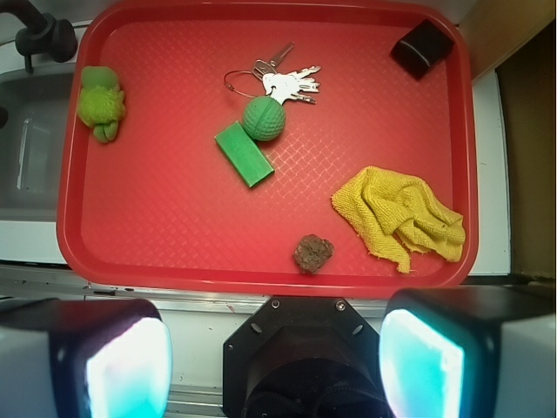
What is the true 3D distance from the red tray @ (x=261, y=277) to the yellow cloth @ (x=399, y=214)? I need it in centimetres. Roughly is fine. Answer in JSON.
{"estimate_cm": 14}
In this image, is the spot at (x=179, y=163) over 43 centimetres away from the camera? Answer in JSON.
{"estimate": false}
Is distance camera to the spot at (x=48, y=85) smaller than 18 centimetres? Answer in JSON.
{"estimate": false}
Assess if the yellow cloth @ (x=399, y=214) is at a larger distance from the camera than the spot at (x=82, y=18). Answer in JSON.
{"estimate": false}
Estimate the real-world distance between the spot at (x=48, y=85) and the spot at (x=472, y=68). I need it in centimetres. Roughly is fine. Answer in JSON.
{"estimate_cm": 48}
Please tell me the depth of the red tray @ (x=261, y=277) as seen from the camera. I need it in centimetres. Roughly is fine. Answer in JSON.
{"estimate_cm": 27}
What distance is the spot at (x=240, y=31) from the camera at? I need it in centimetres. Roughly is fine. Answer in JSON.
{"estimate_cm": 30}
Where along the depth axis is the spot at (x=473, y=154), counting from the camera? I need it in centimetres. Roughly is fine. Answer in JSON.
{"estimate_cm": 27}
